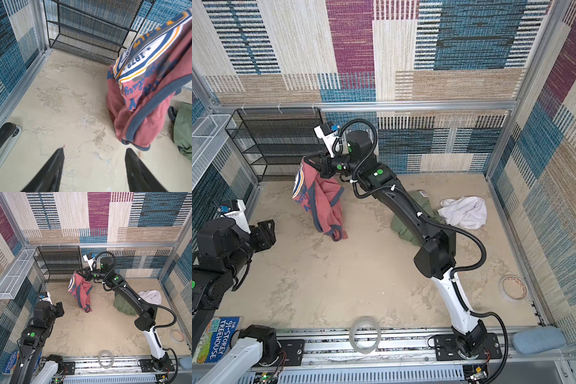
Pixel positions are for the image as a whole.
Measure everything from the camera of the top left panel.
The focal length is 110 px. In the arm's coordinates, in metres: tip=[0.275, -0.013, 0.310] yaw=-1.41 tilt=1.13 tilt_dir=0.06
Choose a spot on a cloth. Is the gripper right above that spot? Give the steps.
Cloth: pixel (179, 58)
Spot straight below the gripper: (72, 173)
Error right in the picture ≈ 0.138 m
Error up in the picture ≈ 0.130 m
Picture right, in the arm's axes = (cos(yaw), sin(yaw)) = (cos(-1.41), sin(-1.41)) = (0.160, -0.987)
Picture up, in the arm's axes = (-sin(yaw), cos(yaw)) = (0.987, 0.160)
Move = error right * picture right + error up * picture up = 0.138 * (0.160, -0.987) + 0.130 * (0.987, 0.160) = (0.150, -0.115) m
New position = tip + move = (0.275, -0.013) + (0.150, -0.115) = (0.425, -0.128) m
Length of the move = sqrt(0.150^2 + (-0.115)^2) = 0.189 m
Lined up (within 0.02 m)? 0.189 >= 0.02, so no
